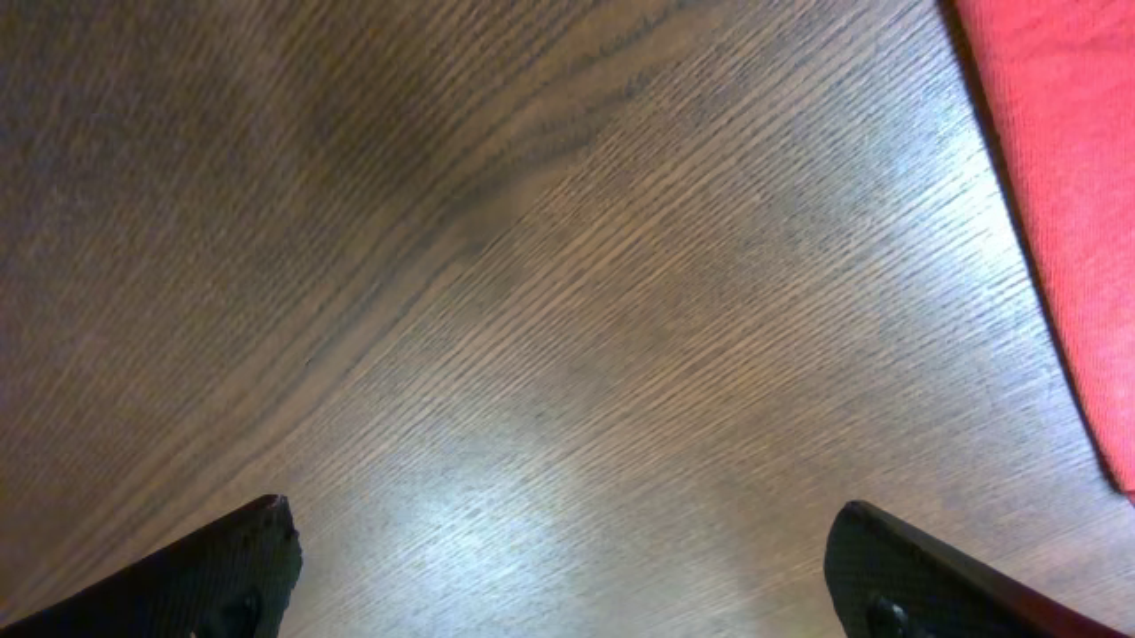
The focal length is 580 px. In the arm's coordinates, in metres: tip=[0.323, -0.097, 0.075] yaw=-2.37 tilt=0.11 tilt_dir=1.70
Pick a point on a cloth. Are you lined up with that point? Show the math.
Cloth: pixel (1054, 45)
Going straight down, the gripper lands at: (583, 292)
Gap right in the picture ~ 0.102 m
Gap up in the picture ~ 0.067 m
Picture right, in the arm's axes = (cos(yaw), sin(yaw)) = (cos(-2.37), sin(-2.37)) = (-0.717, -0.697)
Picture up, in the arm's axes = (-sin(yaw), cos(yaw)) = (0.697, -0.717)
Move = gap right * picture right + gap up * picture up = 0.102 * (-0.717, -0.697) + 0.067 * (0.697, -0.717) = (-0.026, -0.119) m
New position = tip + move = (0.323, -0.097) + (-0.026, -0.119) = (0.297, -0.216) m
Distance to move = sqrt((-0.026)**2 + (-0.119)**2) = 0.122 m
Lined up (within 0.02 m)? 0.122 >= 0.02, so no
